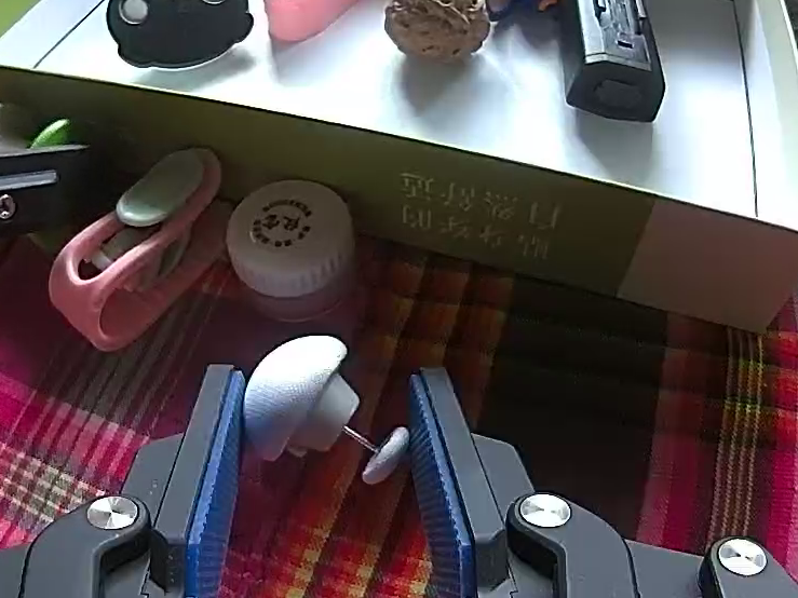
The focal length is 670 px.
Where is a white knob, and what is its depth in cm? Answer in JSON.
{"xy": [298, 397], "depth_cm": 10.9}
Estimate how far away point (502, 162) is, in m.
0.120
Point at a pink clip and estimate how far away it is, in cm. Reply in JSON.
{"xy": [136, 252], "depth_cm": 13.7}
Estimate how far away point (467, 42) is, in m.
0.181
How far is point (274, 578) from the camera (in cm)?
11.0
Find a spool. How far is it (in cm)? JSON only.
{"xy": [12, 133], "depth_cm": 17.1}
